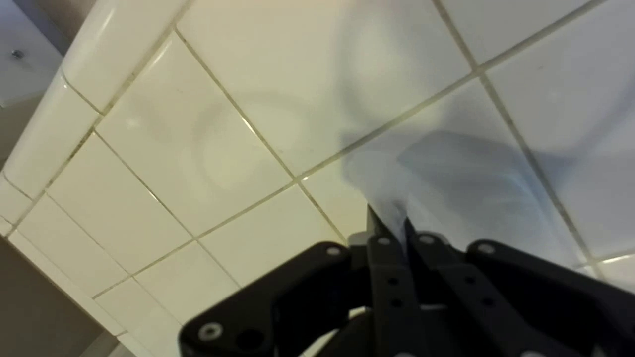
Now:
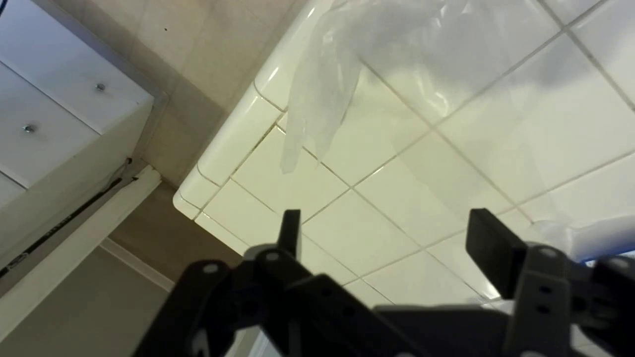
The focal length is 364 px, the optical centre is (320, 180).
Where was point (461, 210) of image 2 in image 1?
hidden
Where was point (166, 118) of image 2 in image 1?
hidden
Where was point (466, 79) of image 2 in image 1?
[336, 122]
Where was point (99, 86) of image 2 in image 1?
[16, 53]
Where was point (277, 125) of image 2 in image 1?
[95, 131]
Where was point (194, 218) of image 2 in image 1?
[8, 234]
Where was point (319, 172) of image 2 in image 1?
[153, 209]
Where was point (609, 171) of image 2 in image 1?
hidden
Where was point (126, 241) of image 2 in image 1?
hidden
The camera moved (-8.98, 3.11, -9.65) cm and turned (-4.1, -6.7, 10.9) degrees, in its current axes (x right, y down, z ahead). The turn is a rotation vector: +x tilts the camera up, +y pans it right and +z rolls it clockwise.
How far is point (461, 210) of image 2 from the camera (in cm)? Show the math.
In image 1: hidden, so can't triangulate
Depth ≈ 36.4 cm
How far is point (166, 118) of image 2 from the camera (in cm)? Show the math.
In image 1: hidden, so can't triangulate
Depth ≈ 181.0 cm
